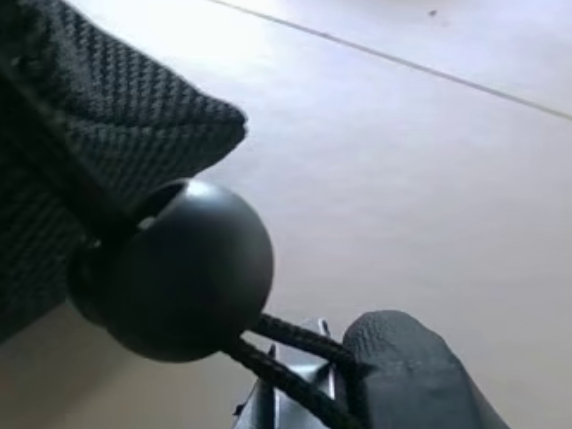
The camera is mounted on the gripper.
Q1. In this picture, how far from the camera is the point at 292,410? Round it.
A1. Roughly 3 inches from the viewpoint.

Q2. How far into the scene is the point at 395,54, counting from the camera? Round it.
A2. Approximately 11 inches.

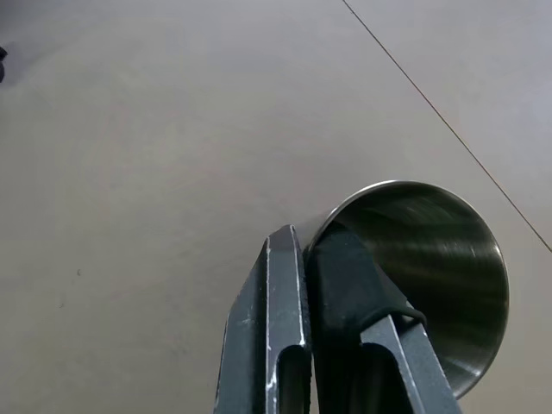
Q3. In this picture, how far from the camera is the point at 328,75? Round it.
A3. Roughly 8 inches from the viewpoint.

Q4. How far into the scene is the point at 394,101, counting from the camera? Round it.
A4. Approximately 8 inches.

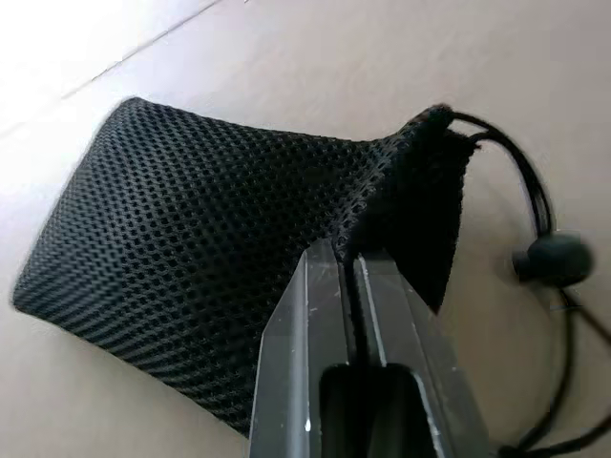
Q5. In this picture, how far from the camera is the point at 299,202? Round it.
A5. Roughly 5 inches from the viewpoint.

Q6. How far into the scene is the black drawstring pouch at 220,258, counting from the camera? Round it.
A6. Approximately 5 inches.

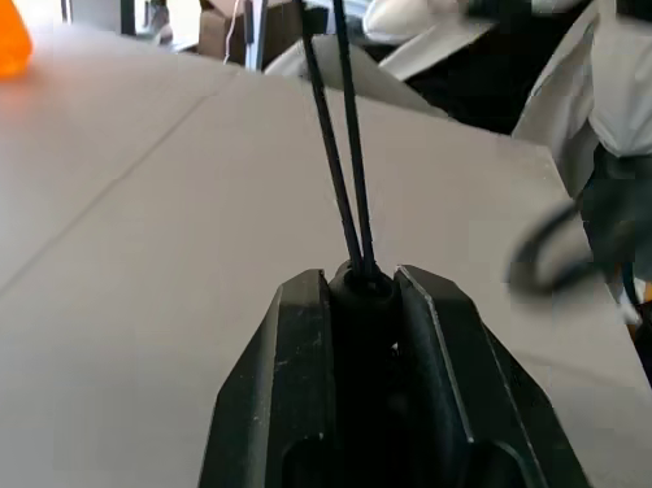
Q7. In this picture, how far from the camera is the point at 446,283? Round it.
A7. Roughly 3 inches from the viewpoint.

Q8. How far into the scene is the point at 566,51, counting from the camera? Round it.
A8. Approximately 35 inches.

